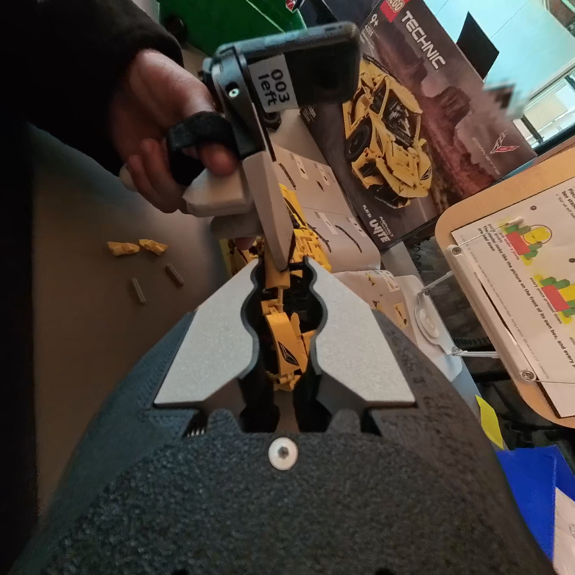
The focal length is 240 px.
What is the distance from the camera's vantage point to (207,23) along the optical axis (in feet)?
1.31

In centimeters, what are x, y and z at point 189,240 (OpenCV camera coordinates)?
(-10.7, -5.1, 26.3)

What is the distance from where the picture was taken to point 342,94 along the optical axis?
191 millimetres

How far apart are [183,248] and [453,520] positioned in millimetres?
268

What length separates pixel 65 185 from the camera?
214 mm

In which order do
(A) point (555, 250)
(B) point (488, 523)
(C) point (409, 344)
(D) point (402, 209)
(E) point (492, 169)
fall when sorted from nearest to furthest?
(B) point (488, 523) → (C) point (409, 344) → (A) point (555, 250) → (E) point (492, 169) → (D) point (402, 209)

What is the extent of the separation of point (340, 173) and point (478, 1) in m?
4.67

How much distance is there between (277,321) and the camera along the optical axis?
227 mm

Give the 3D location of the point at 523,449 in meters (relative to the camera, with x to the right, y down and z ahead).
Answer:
(0.381, 0.262, 0.391)

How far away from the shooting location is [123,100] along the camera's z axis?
0.17 meters

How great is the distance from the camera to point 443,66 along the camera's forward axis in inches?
15.39

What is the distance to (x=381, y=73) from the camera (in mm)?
446

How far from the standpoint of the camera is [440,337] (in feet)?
1.67

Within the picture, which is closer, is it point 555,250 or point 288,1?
point 555,250

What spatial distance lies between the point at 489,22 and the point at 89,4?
15.894 ft

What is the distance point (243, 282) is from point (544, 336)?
1.411ft

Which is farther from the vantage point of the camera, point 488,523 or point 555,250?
point 555,250

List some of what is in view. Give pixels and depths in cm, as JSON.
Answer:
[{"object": "open instruction booklet", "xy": [336, 224], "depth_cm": 44.6}, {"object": "sheet", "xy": [513, 295], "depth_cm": 34.5}]
